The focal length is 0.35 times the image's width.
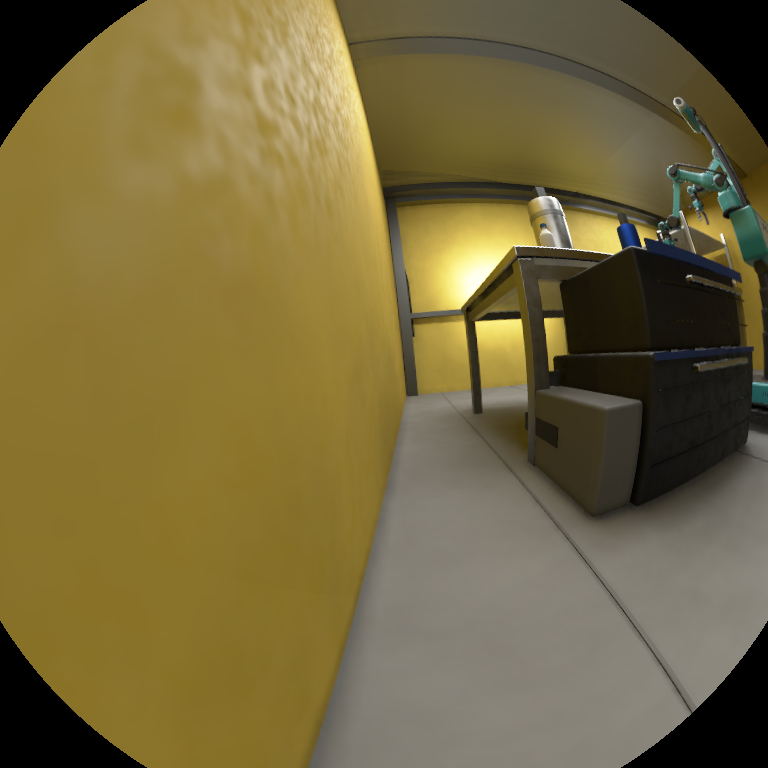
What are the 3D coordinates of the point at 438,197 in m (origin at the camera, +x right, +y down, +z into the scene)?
(0.817, -2.796, 3.358)

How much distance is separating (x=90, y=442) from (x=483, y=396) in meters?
3.095

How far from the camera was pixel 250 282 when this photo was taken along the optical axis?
211 millimetres

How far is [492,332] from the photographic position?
3.580 metres

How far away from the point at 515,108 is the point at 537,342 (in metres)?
2.972

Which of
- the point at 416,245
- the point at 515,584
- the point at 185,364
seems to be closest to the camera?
the point at 185,364

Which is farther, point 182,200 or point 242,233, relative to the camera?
point 242,233

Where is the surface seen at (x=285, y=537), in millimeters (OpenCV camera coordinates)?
(-96, 149, 223)

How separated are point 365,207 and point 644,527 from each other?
1548 mm

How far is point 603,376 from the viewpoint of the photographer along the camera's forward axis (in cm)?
64.6

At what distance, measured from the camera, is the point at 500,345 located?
3581 mm

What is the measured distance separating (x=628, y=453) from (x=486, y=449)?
75.4cm

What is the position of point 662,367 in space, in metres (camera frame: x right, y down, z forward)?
(0.697, -0.041, 0.423)

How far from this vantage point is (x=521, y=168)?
2.640 meters

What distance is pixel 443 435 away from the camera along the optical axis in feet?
5.100

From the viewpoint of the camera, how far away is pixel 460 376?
367.7 cm

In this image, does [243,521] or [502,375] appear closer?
[243,521]

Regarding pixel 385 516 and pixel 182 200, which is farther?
pixel 385 516

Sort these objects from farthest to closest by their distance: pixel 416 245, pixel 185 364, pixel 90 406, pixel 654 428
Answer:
1. pixel 416 245
2. pixel 654 428
3. pixel 185 364
4. pixel 90 406

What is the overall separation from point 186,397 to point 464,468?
105.0 cm

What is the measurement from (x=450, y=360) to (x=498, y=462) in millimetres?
2764

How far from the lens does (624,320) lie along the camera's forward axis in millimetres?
558

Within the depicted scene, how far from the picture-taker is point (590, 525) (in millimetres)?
479
